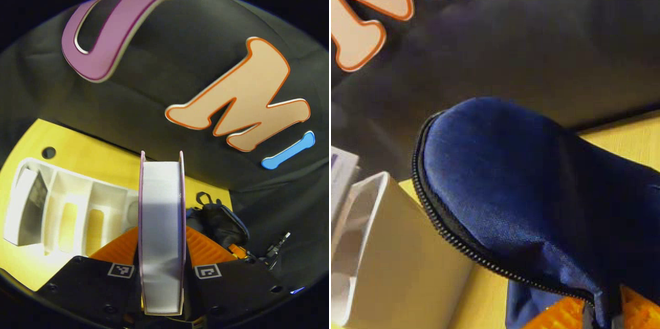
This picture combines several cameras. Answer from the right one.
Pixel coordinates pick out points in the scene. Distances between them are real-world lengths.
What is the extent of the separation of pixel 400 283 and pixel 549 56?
15.41 inches

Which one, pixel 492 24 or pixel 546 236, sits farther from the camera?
pixel 492 24

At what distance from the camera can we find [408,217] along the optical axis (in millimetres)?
451

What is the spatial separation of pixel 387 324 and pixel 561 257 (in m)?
0.35

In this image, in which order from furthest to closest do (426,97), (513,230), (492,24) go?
1. (426,97)
2. (492,24)
3. (513,230)

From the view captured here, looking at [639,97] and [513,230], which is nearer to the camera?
[513,230]

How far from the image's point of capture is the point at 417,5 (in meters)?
0.43

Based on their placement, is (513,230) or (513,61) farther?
(513,61)

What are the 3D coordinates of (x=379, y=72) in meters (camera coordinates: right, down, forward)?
(-0.217, -0.175, 0.560)

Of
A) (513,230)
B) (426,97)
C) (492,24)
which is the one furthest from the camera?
(426,97)

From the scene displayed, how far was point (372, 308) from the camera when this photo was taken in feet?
1.15

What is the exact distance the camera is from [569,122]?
52.0 cm

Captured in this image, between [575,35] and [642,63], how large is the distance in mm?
100

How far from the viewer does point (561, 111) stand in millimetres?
505

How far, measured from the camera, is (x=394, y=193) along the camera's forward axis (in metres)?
0.44

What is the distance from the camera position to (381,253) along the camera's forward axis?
39.5cm

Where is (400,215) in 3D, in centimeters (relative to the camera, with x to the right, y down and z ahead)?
(-13.2, 7.6, 44.2)

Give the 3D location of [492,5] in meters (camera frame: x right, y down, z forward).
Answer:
(-0.018, -0.229, 0.396)

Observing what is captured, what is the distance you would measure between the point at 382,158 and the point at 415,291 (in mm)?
427

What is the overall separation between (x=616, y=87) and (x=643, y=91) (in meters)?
0.04

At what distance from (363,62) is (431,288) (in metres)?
0.43

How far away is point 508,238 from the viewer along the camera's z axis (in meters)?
0.12

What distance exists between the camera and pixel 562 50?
1.371 feet
